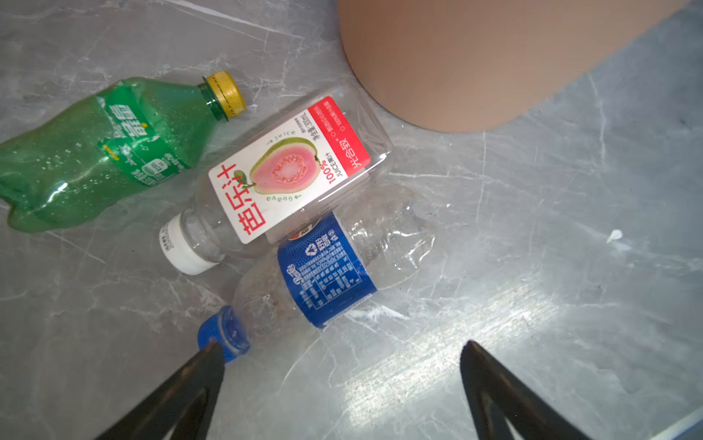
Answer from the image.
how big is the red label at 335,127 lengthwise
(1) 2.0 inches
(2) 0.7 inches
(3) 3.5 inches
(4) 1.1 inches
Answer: 1
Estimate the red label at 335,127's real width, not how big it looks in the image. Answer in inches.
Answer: 0.7 inches.
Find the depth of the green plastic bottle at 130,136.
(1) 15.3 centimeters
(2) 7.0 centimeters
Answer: 1
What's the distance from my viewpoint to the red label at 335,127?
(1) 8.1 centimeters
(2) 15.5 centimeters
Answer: 2
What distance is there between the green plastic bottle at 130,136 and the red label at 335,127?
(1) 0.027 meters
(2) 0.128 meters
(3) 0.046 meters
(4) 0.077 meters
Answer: 2
